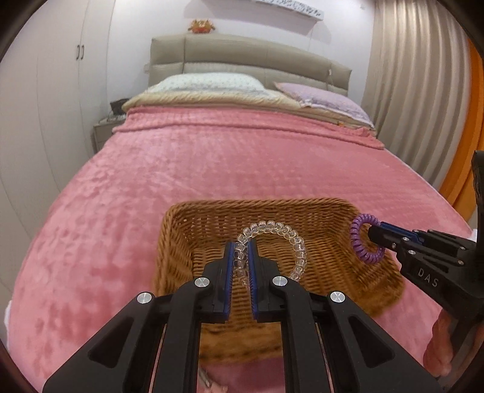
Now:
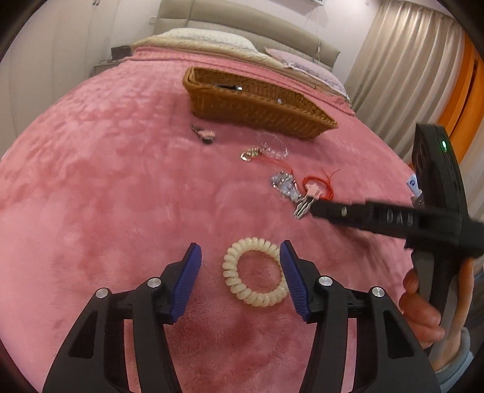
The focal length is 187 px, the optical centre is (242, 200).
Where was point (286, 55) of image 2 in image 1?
[299, 89]
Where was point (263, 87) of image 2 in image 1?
[294, 211]
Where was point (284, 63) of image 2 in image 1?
[300, 101]
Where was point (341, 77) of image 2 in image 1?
[358, 98]
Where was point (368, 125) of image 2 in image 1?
[394, 149]
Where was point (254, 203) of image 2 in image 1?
out of view
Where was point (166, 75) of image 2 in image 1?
[151, 179]
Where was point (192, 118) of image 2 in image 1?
hidden
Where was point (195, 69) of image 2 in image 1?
[177, 213]
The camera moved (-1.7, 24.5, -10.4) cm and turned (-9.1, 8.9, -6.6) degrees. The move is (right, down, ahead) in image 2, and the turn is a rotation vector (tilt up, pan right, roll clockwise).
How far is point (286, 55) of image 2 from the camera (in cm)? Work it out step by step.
In image 1: (299, 89)
Lens distortion: too large to triangulate
Estimated depth ≈ 107.2 cm
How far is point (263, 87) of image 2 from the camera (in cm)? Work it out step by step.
In image 1: (294, 211)
Lens distortion: too large to triangulate
Estimated depth ≈ 37.9 cm
